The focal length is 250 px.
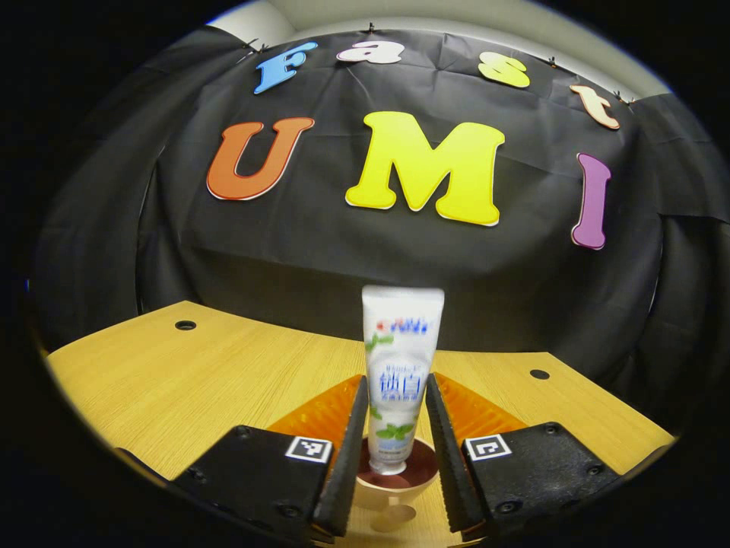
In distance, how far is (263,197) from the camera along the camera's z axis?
50.8 centimetres

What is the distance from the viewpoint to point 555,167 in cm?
43.2

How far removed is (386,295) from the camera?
4.41 inches

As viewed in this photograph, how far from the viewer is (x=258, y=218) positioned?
0.511 meters

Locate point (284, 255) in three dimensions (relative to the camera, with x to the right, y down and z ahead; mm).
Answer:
(-179, -46, 514)

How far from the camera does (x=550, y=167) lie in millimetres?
434

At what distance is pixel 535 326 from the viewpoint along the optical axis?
487mm

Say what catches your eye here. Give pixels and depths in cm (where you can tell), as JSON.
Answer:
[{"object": "toothpaste", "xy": [401, 358], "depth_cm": 11.5}, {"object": "cup", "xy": [392, 482]}]

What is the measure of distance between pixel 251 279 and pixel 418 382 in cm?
50.5

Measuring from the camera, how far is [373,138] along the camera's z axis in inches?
18.63

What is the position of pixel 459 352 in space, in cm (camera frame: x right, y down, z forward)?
(21.0, 20.1, 49.3)

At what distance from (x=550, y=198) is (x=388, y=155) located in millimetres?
412

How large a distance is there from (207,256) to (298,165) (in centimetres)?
33.7

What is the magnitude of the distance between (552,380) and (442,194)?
1.702 ft

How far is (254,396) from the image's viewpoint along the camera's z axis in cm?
27.4
